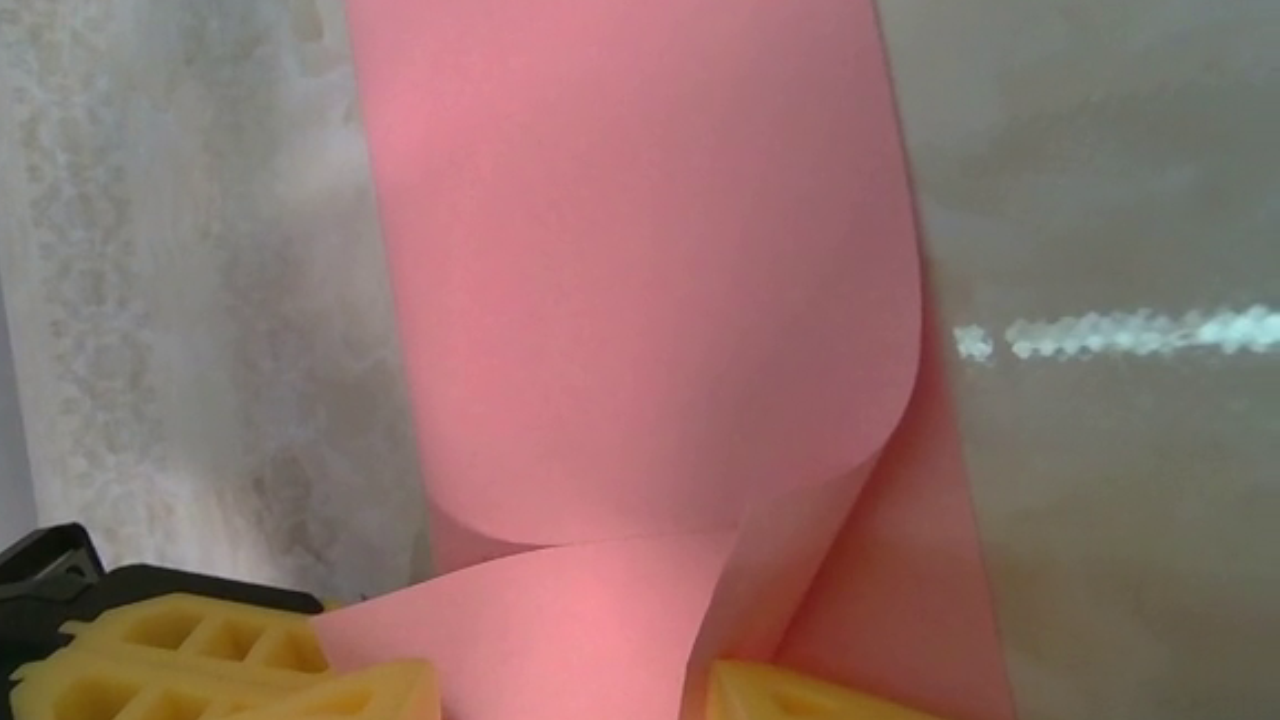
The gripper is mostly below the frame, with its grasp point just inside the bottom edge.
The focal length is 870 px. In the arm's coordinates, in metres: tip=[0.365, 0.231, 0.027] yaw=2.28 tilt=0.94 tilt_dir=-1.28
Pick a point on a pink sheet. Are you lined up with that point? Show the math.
Pink sheet: pixel (623, 63)
Where the gripper would land, going straight down: (695, 652)
Offset right in the image: about -0.011 m
Offset up in the image: about 0.070 m
Image right, in the arm's axes = (cos(yaw), sin(yaw)) = (cos(2.28), sin(2.28)) = (-0.651, 0.759)
Image up, in the arm's axes = (-sin(yaw), cos(yaw)) = (-0.759, -0.651)
Move = offset right * image right + offset up * image up = -0.011 * (-0.651, 0.759) + 0.070 * (-0.759, -0.651) = (-0.046, -0.054) m
Target = tip + move = (0.365, 0.231) + (-0.046, -0.054) = (0.319, 0.177) m
Length of the move = sqrt((-0.046)^2 + (-0.054)^2) = 0.071 m
Lined up (within 0.02 m)? 0.071 >= 0.02, so no
